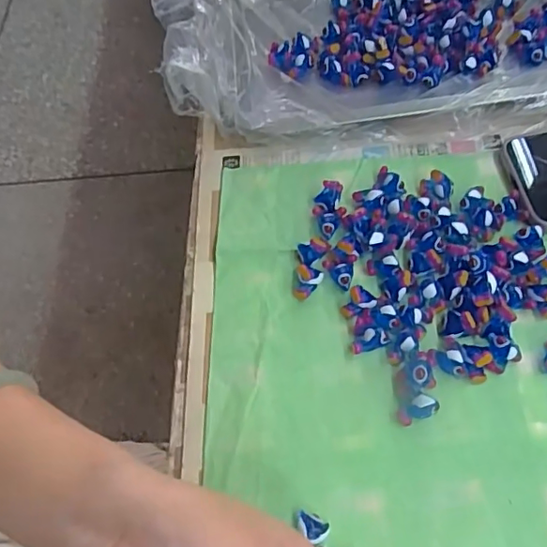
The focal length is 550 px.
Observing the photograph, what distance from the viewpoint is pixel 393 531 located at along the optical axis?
272mm

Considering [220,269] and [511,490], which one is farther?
[220,269]

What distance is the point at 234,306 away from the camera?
1.131 feet

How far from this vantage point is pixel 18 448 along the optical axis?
239 mm

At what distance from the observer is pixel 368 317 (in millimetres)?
323

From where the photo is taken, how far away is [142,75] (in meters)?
1.585

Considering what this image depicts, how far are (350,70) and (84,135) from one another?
127.3cm

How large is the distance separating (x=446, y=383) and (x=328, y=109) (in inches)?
8.33

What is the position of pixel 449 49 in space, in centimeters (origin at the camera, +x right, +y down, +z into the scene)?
(13.7, -17.4, 41.9)

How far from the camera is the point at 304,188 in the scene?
1.245ft

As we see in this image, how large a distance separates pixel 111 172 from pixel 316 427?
1.295 meters

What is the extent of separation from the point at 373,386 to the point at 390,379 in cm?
1.1

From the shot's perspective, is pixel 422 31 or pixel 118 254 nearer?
pixel 422 31

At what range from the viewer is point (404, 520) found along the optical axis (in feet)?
0.898

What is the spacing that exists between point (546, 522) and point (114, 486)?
0.211 metres

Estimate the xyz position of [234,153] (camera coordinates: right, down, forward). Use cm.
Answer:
(-2.8, -8.8, 40.8)

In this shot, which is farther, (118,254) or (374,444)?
(118,254)

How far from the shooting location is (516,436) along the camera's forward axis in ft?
0.946

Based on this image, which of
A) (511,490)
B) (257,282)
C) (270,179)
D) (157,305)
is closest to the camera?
(511,490)

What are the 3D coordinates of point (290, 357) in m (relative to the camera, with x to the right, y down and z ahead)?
(0.011, 0.051, 0.325)

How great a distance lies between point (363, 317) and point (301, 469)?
94mm

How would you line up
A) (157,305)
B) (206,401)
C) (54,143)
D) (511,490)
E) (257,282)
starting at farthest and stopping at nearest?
(54,143), (157,305), (257,282), (206,401), (511,490)

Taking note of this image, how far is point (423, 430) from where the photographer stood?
0.965 feet
